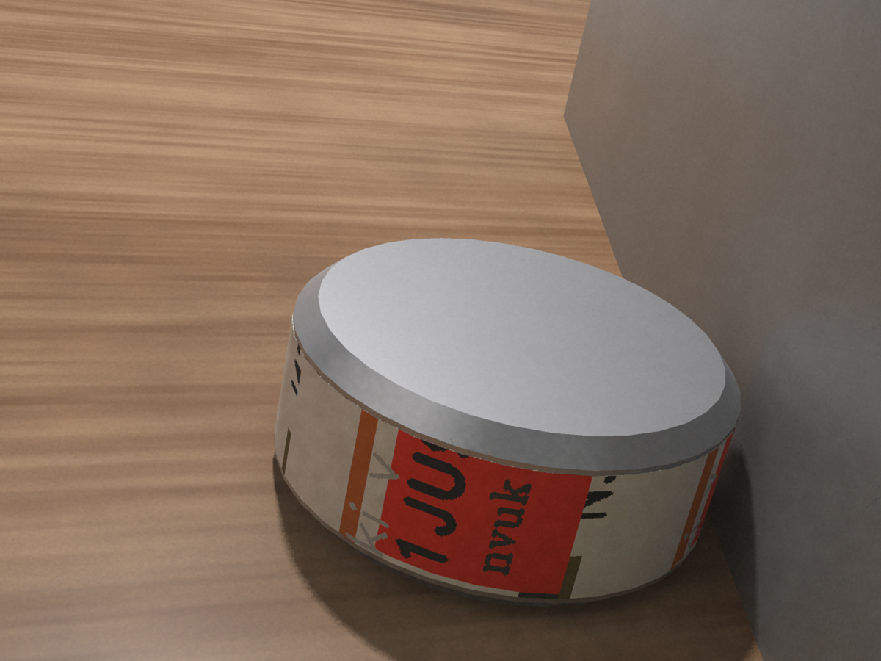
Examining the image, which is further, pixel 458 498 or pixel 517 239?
pixel 517 239

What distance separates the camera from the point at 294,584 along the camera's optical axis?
21.8 centimetres

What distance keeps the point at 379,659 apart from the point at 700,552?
0.075 m

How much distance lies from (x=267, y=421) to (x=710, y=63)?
13.9cm

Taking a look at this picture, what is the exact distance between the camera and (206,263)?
12.72 inches

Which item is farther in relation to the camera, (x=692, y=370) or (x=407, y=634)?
(x=692, y=370)

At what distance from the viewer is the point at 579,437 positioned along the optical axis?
0.688 feet

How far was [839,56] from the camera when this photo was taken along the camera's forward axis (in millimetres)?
232

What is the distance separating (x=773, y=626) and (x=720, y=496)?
0.132ft

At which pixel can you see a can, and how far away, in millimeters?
(502, 420), 209 millimeters

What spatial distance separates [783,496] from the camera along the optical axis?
0.741 feet

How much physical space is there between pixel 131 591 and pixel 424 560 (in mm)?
48

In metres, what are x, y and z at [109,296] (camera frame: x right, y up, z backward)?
(-0.076, 0.008, -0.298)

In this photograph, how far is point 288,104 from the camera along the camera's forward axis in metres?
0.449

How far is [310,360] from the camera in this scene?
0.737 feet

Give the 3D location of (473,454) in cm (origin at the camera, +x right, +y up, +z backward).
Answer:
(0.5, -2.0, -20.7)

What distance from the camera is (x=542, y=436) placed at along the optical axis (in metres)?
0.208

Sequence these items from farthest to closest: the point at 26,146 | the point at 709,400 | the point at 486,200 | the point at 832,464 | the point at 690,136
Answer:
the point at 486,200
the point at 26,146
the point at 690,136
the point at 709,400
the point at 832,464
